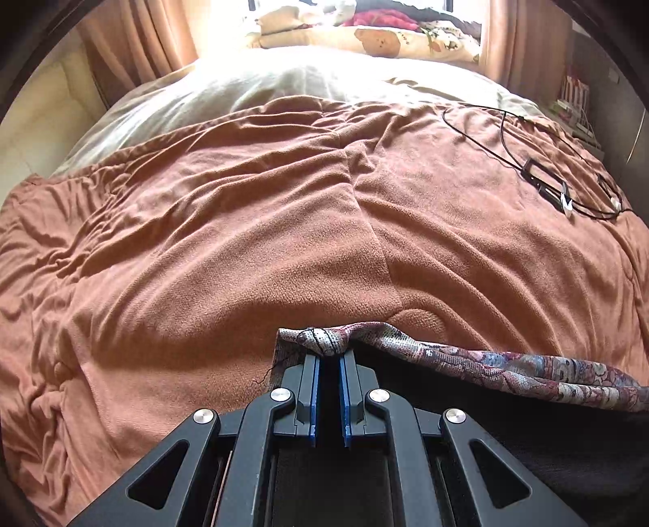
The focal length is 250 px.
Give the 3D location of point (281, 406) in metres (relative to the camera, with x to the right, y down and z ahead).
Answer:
(-0.014, 0.040, 0.072)

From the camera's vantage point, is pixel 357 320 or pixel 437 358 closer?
pixel 437 358

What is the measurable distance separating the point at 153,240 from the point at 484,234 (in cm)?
33.2

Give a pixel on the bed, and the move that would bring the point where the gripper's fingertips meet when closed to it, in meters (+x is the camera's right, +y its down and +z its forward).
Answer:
(284, 226), offset (-0.035, -0.080, 0.077)

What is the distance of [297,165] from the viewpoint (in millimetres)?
253

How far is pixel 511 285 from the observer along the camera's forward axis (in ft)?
0.505

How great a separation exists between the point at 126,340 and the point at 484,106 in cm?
68.4

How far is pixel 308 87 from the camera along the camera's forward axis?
366 mm

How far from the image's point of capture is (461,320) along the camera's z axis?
6.03 inches

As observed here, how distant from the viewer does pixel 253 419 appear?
0.064m

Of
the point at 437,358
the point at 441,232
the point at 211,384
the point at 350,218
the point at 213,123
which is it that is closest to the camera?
the point at 437,358

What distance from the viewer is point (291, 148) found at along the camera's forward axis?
0.904 feet

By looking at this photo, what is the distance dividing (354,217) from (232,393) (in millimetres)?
174

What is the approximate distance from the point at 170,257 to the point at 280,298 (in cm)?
12.3

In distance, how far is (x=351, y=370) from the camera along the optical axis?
97 mm

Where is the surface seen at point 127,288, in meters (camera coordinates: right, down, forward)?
(-0.184, 0.007, 0.178)

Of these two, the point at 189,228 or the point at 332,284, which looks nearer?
the point at 332,284

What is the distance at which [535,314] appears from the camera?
144 mm
